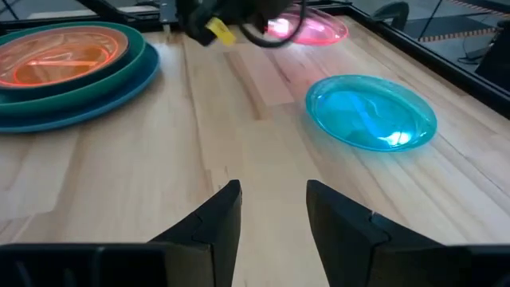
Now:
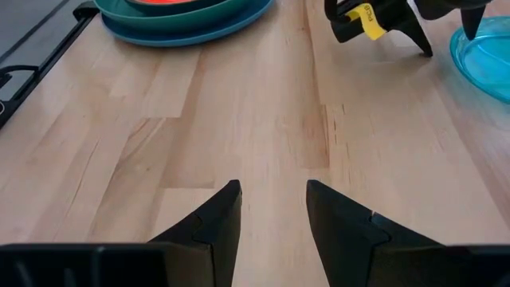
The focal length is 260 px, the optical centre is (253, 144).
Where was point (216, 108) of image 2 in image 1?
[98, 191]
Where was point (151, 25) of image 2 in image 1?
[15, 110]
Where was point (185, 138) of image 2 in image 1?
[59, 232]
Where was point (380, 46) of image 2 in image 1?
[254, 106]
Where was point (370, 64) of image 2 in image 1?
[248, 124]
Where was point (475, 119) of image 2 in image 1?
[331, 161]
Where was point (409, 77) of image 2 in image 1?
[280, 131]
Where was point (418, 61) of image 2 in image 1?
[285, 117]
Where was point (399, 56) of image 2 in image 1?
[270, 114]
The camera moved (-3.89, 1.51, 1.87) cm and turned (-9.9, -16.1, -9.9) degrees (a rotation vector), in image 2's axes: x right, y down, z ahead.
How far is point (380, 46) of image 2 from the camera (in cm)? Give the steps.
Same point in image 1: (254, 106)
Lens distortion: small
Corrected for the turn = (254, 106) rotated by (9.9, 16.1, 9.9) degrees = (342, 63)
Parallax in x = 342 - 380 = -38 px
Pixels from centre = 342 - 253 = 89 px
Depth = (focal length * move right - pixels from centre * move ahead) / parallax = (260 * (-3.89) - 89 * 1.87) / (-38) = (-1011.4 - 166.43) / (-38) = -1177.83 / (-38) = 31.0 cm
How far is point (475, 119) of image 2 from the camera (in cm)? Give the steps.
Same point in image 1: (331, 161)
Lens distortion: small
Corrected for the turn = (331, 161) rotated by (9.9, 16.1, 9.9) degrees = (419, 137)
Parallax in x = 419 - 475 = -56 px
Pixels from centre = 419 - 253 = 166 px
Depth = (focal length * move right - pixels from centre * move ahead) / parallax = (260 * (-3.89) - 166 * 1.87) / (-56) = (-1011.4 - 310.42) / (-56) = -1321.82 / (-56) = 23.6 cm
